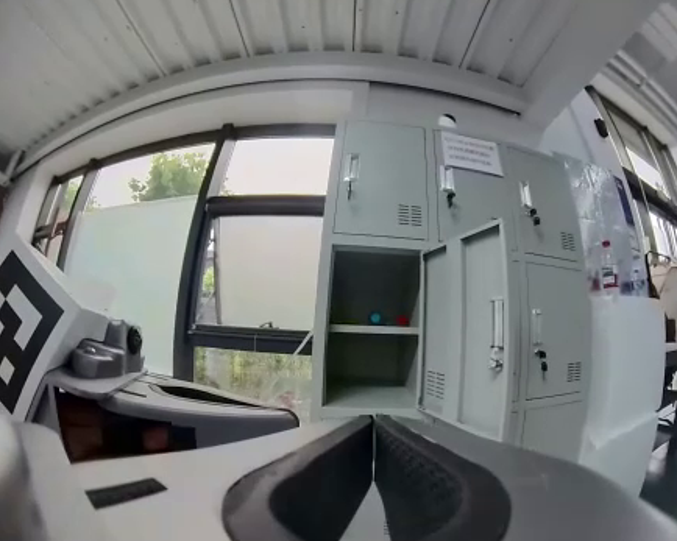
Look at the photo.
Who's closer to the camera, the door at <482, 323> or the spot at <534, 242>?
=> the door at <482, 323>
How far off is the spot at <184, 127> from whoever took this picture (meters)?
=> about 1.649 meters
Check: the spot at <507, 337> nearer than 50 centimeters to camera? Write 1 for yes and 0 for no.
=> 1
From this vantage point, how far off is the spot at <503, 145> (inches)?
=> about 27.2 inches
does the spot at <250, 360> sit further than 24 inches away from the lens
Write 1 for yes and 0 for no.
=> 1
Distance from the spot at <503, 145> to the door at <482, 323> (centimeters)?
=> about 71.3 centimeters
